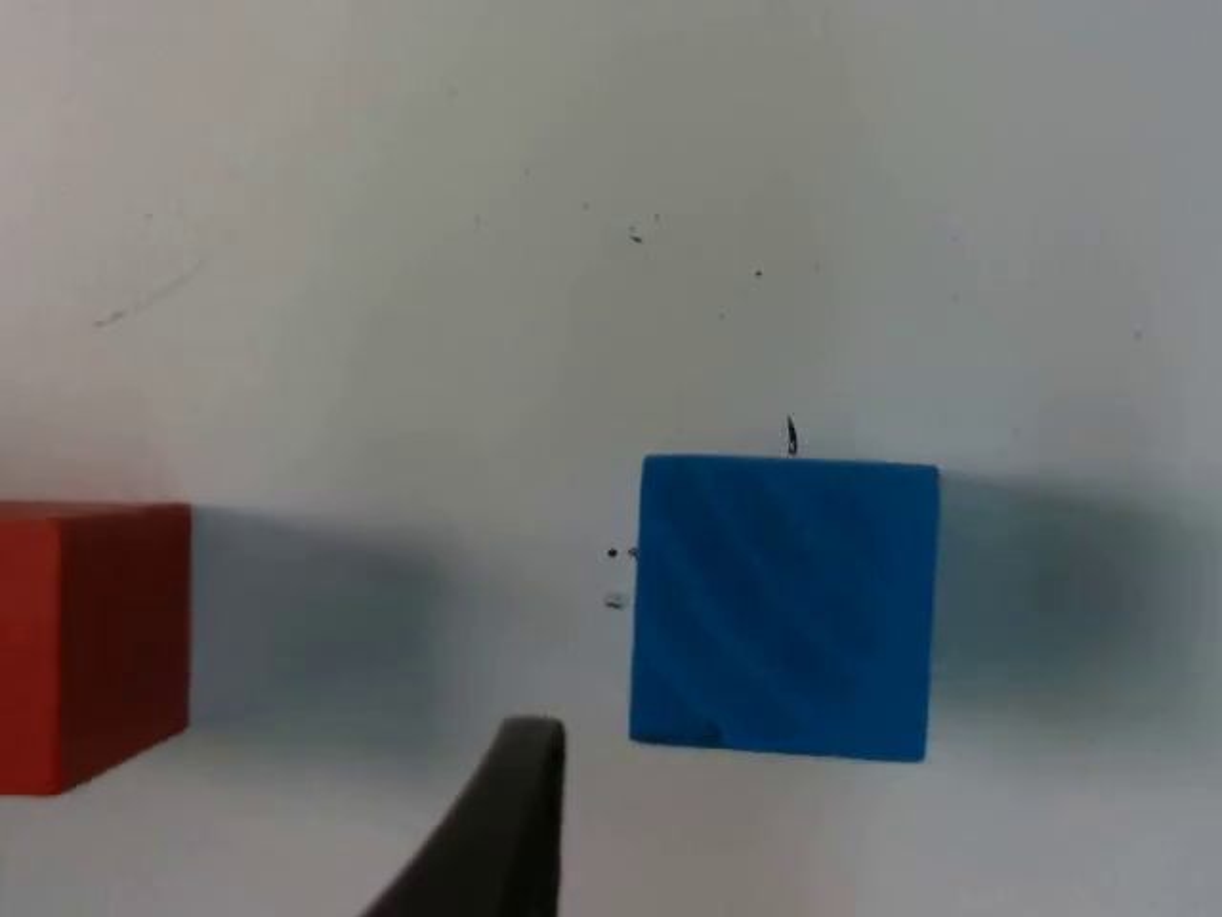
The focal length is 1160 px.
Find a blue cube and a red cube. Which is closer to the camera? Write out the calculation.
Blue cube: at (787, 604), depth ≈ 19.0 cm
Red cube: at (84, 644), depth ≈ 21.5 cm
Compare the depths: 19.0 < 21.5
Answer: blue cube
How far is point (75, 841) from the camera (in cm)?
25.8
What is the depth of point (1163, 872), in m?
0.234
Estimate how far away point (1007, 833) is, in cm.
23.7
